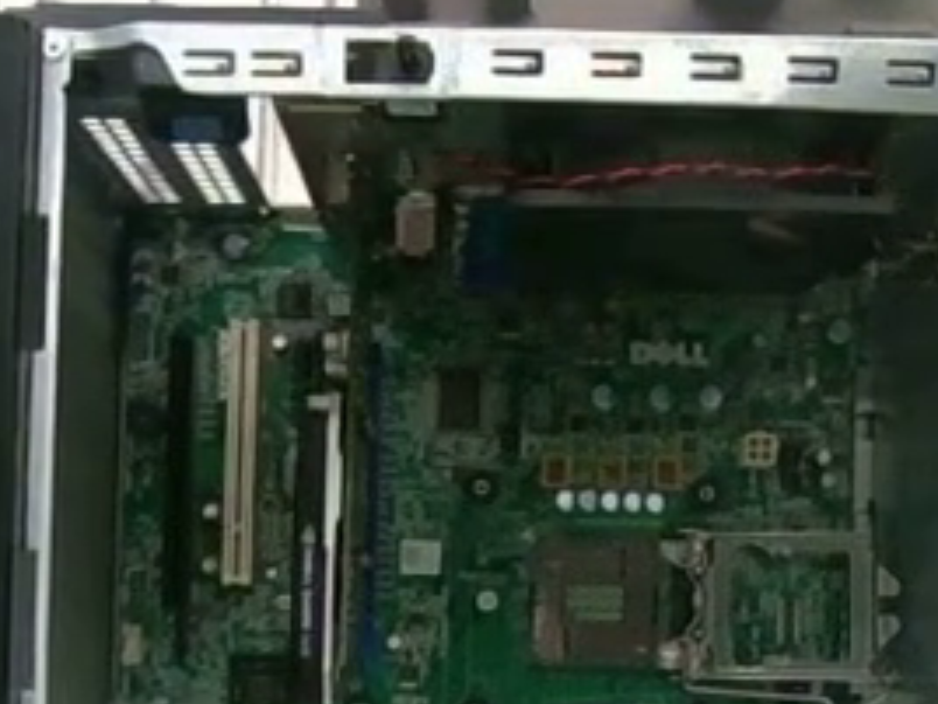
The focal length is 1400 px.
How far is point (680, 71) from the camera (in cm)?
30.7
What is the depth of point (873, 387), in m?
0.464
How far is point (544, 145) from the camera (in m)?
0.328
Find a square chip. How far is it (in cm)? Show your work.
Pixel: (596, 590)
Edge pixels: (533, 600), (659, 600)
Apparent span = 659 − 533 = 126 px
Actual span ≈ 4.1 cm
Distance = focal length × actual span ÷ apparent span = 1400 × 4.1 ÷ 126 = 45.6 cm
